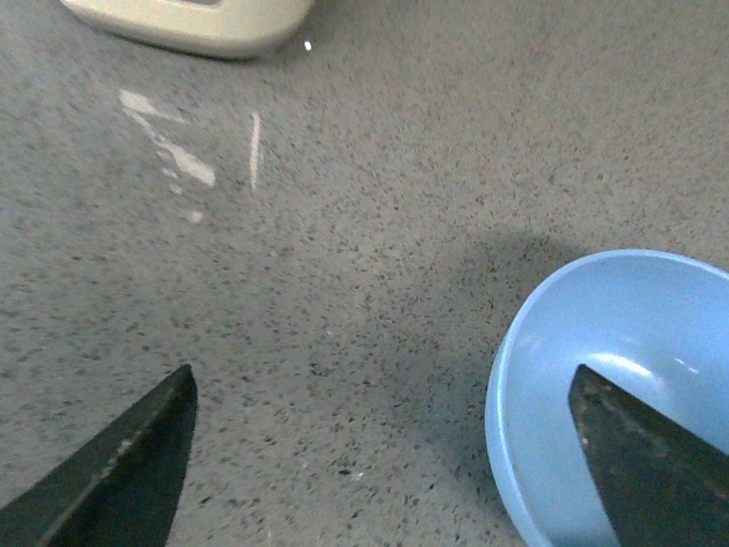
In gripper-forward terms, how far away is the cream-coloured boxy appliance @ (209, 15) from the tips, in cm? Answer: The cream-coloured boxy appliance @ (209, 15): 20.9 centimetres.
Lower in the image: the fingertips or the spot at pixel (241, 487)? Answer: In the image, the spot at pixel (241, 487) appears lower than the fingertips.
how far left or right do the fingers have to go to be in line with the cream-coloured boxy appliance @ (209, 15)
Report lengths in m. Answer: Roughly 0.073 metres left.
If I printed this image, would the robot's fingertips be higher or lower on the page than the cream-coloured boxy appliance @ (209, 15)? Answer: The robot's fingertips are lower in the image.
